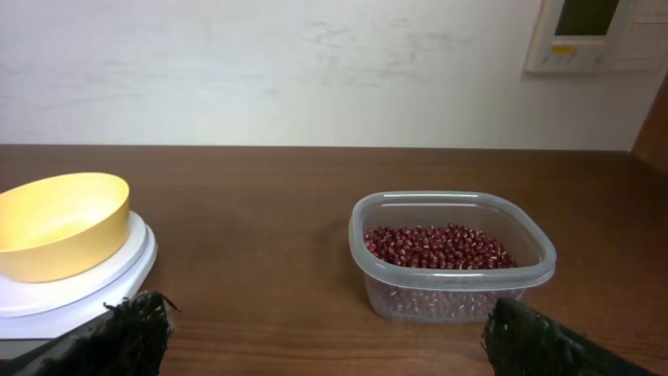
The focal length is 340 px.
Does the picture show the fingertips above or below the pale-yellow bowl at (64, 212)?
The fingertips appear below the pale-yellow bowl at (64, 212) in the picture.
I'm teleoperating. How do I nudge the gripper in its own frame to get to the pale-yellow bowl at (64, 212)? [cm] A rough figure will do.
You'd move 27 cm to the left, 9 cm down and 22 cm forward.
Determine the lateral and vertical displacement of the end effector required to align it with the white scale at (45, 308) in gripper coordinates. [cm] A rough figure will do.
To line the gripper up with the white scale at (45, 308) in its own frame, it should move 23 cm to the left and 13 cm down.
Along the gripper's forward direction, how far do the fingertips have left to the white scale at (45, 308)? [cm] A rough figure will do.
It's 13 cm.
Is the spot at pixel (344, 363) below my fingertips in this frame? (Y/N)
Y.
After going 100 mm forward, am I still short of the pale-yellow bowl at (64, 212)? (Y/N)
Y.
